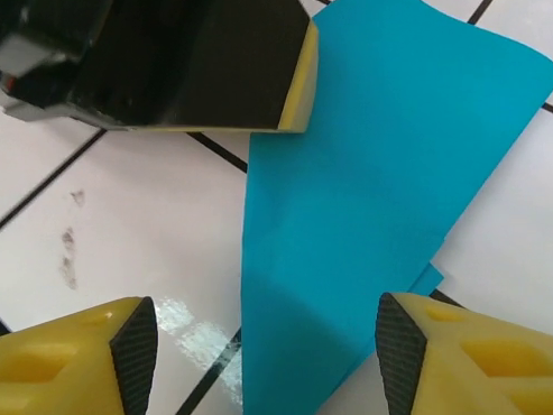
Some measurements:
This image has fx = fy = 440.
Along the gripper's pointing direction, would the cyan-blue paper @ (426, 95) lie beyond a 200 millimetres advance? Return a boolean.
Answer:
false
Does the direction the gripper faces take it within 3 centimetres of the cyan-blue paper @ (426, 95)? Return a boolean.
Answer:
false
